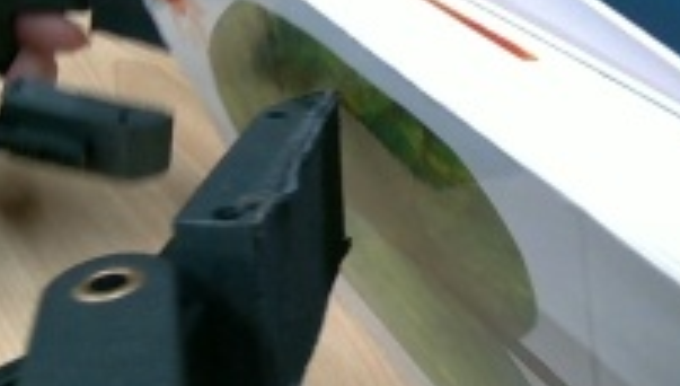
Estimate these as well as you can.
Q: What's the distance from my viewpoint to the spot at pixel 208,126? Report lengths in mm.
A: 300
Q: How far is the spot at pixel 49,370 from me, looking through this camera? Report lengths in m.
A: 0.064
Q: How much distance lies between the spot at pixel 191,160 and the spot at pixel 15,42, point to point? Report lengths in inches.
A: 2.7
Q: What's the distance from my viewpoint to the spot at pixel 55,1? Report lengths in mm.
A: 244
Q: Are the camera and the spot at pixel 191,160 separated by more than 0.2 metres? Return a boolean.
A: True
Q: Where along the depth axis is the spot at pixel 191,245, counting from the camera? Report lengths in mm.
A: 76
